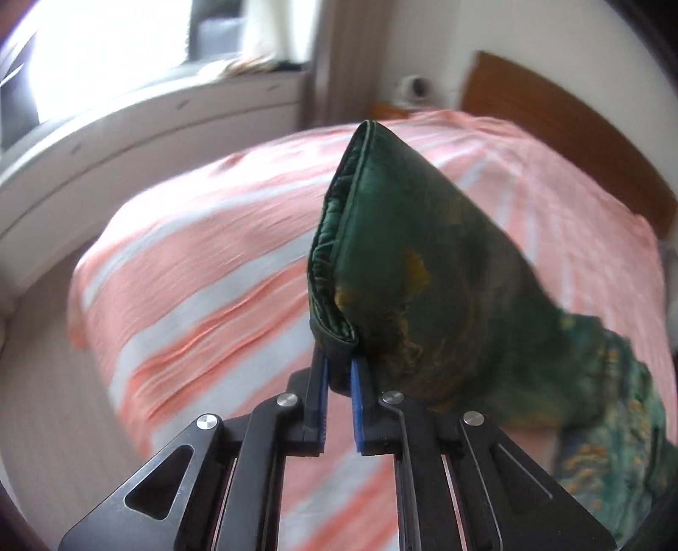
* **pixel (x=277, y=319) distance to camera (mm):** 220
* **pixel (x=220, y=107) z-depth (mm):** 1174
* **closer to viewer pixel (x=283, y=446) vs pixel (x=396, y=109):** pixel (x=283, y=446)
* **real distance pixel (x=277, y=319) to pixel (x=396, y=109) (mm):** 1901
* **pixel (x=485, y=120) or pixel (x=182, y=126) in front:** pixel (x=182, y=126)
